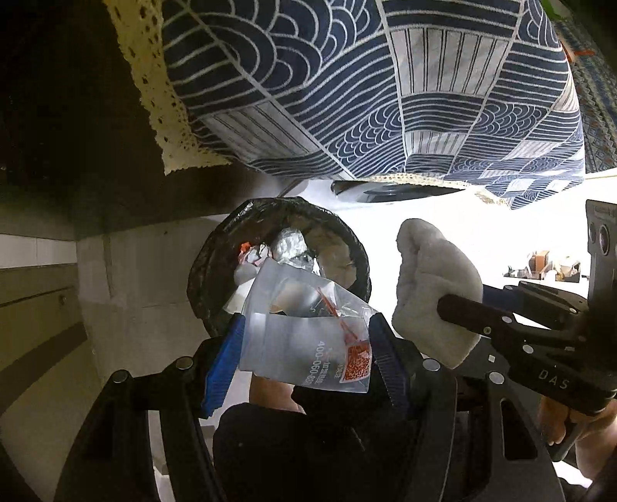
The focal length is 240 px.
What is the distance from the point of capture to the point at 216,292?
0.309m

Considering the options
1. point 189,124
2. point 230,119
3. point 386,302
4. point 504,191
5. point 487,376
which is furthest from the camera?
point 386,302

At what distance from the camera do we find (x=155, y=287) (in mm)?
676

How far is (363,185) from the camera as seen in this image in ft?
1.592

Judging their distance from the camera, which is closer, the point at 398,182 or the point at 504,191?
the point at 398,182

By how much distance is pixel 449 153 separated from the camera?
0.823 ft

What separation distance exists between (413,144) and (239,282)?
1.010ft

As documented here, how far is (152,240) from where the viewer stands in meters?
0.663

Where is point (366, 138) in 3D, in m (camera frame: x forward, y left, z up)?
(0.194, -0.052, 0.109)

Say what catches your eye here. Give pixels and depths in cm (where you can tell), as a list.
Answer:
- crumpled clear plastic cup (305, 340)
- black bag (208, 263): 27.4 cm
- cloth (432, 282): 13.9 cm

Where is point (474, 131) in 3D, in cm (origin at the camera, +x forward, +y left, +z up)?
(17.5, -16.8, 13.0)

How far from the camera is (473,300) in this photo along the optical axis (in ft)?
0.422

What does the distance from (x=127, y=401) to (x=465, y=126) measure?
299mm

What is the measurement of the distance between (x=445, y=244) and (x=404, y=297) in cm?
4.6

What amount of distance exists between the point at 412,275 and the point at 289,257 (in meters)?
0.243

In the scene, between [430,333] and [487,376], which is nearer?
[487,376]

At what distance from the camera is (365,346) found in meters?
0.103

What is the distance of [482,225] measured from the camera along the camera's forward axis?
4.293ft
